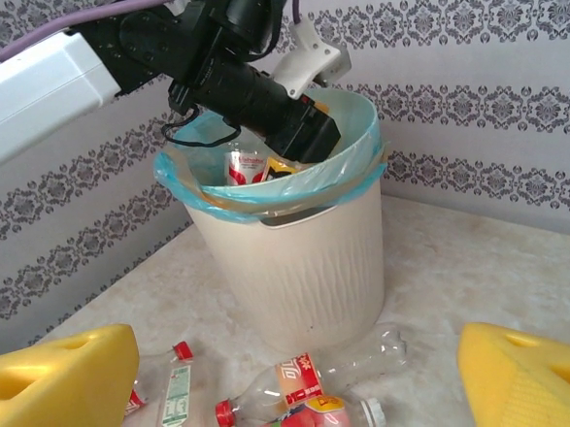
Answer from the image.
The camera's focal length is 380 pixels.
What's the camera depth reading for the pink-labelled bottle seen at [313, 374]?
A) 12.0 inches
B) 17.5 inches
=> B) 17.5 inches
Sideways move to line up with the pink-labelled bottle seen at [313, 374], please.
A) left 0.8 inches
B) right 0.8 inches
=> B) right 0.8 inches
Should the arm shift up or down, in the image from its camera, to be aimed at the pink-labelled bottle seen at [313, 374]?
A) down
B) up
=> A) down
